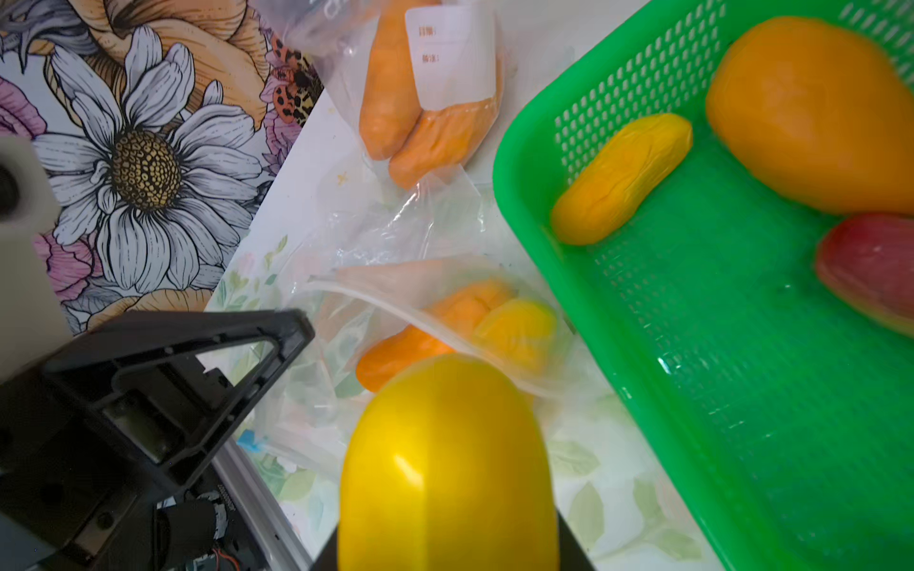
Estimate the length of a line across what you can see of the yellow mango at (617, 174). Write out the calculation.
Physical span ≈ 5.0 cm
Endpoints: (597, 156), (644, 198)
Span in the image = √((644 - 597)² + (198 - 156)²) = 63 px
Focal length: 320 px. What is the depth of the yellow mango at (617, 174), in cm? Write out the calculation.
Distance = focal length · physical span / span in the image = 320 · 5.0 / 63 = 25.4 cm
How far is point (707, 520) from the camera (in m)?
0.153
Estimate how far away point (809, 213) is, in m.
0.231
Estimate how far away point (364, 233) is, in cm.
42.3
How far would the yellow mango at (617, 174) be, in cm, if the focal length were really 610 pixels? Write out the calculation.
Distance = focal length · physical span / span in the image = 610 · 5.0 / 63 = 48.4 cm
